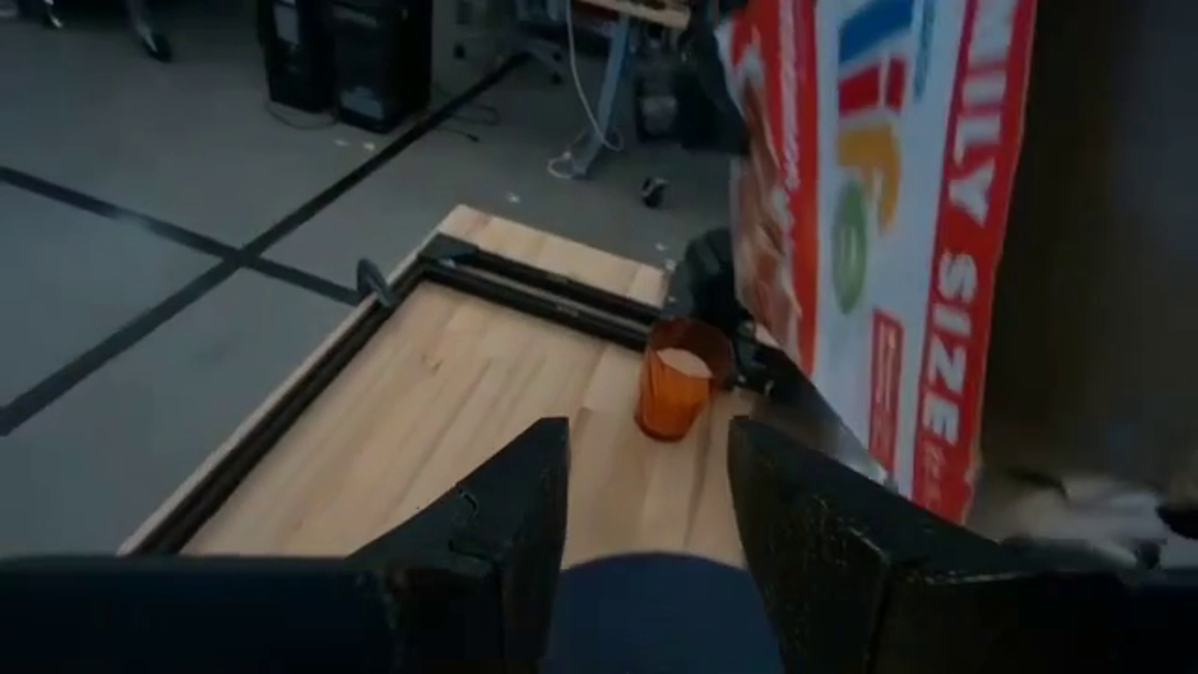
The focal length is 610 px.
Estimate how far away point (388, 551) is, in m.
0.060
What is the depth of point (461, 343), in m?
0.706
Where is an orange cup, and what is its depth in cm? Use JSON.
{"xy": [687, 352], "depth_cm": 65.4}
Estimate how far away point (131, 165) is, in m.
2.315
